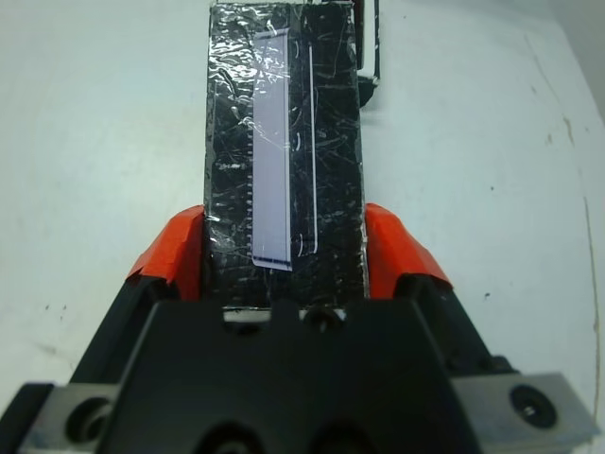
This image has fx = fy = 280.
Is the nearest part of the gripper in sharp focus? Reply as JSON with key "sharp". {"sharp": false}
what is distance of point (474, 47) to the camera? 24.4 centimeters
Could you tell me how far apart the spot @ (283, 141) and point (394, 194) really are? 9.6 centimeters
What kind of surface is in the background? It is a plain, pale surface with a few small marks and scuffs.
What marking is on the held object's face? It has a long, pale stripe running along its dark, scratched face.
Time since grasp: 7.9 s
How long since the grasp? It has been 7.9 s since the grasp.
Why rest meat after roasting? Resting lets the juices settle back into the meat, so less runs out when it is cut.
